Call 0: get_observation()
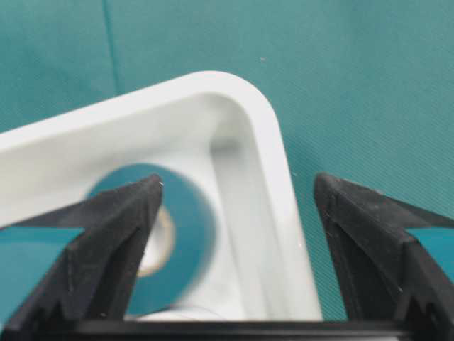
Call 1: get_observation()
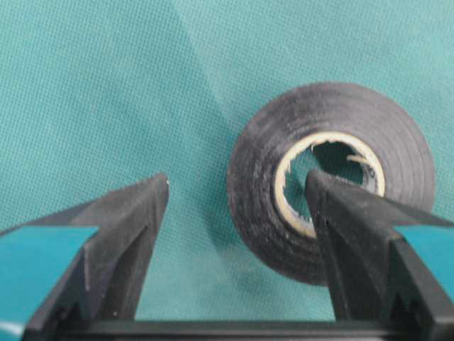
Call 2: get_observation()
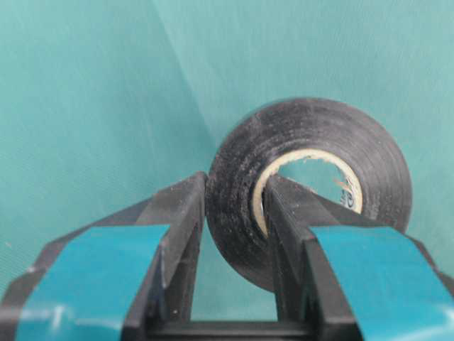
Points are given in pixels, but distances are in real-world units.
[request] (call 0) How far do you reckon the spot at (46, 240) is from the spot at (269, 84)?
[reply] Estimated: 157 millimetres.
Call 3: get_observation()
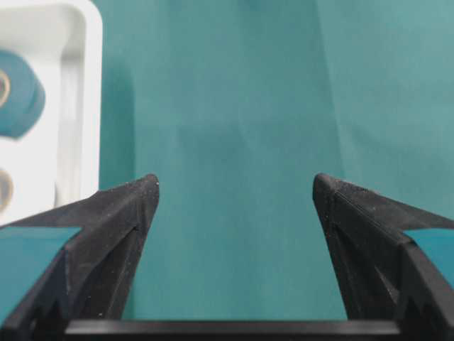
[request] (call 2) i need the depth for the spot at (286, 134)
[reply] About 136 millimetres from the camera.
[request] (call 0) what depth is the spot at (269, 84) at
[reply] The spot at (269, 84) sits about 229 millimetres away.
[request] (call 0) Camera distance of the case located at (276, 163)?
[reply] It's 180 millimetres away.
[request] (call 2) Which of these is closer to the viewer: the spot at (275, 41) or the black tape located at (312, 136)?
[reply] Closer: the black tape located at (312, 136)
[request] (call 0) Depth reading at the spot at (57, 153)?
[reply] Around 221 millimetres.
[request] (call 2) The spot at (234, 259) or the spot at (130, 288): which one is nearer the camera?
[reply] The closer one is the spot at (130, 288).
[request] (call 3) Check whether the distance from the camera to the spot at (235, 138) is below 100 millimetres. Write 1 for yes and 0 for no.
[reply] 0
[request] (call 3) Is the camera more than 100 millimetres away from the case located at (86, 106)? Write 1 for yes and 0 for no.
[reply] 1
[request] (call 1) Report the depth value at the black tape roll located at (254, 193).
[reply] I'd estimate 155 millimetres.
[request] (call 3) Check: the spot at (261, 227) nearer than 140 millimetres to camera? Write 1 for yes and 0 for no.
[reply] 0
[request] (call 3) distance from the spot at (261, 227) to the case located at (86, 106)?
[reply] They're about 133 millimetres apart.
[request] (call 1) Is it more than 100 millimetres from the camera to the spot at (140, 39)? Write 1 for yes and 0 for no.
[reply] 1
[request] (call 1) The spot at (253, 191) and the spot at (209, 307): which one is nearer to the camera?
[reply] The spot at (253, 191) is nearer.
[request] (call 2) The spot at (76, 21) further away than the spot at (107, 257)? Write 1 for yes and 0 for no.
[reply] 1
